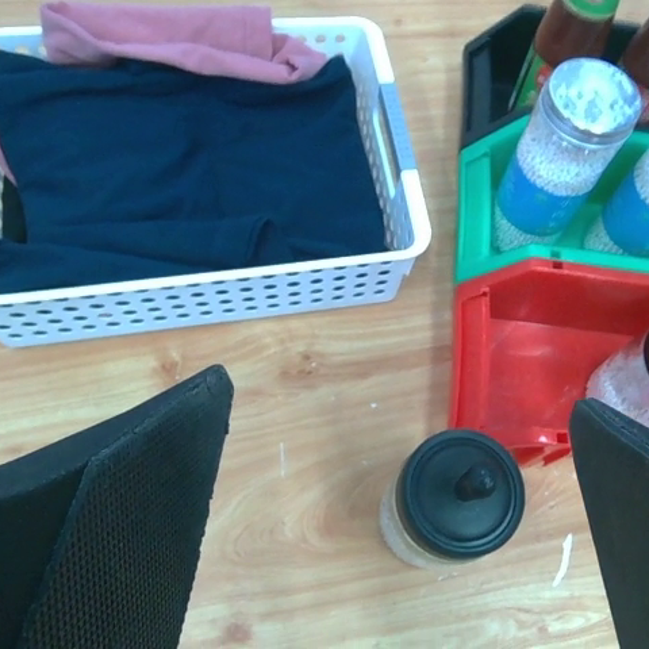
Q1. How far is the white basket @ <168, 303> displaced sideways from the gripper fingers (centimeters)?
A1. 15.0 left

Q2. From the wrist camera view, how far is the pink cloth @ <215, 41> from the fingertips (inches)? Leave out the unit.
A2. 14.5

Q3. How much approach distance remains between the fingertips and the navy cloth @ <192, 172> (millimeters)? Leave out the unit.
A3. 253

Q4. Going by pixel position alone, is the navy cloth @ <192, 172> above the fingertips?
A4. yes

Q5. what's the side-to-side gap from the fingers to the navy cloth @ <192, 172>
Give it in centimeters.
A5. 14.8 left

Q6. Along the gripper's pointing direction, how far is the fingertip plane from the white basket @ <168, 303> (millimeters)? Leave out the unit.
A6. 163

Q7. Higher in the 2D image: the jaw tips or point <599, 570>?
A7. the jaw tips

